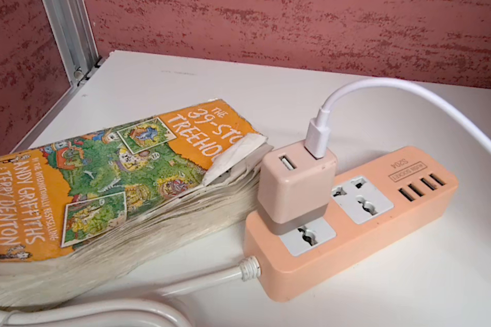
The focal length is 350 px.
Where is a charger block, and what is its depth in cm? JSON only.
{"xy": [296, 189], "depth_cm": 19.5}
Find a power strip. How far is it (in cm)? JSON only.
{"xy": [369, 222], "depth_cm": 22.9}
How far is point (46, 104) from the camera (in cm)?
44.0
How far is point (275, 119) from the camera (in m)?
0.356
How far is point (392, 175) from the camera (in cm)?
25.9
